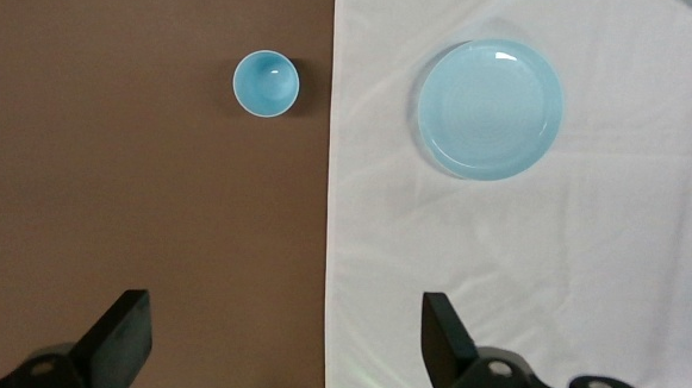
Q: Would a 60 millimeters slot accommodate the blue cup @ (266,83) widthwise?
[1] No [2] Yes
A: [1]
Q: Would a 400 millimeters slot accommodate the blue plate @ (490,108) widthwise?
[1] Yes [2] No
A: [1]
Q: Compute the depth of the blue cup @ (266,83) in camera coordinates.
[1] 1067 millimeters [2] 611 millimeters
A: [2]
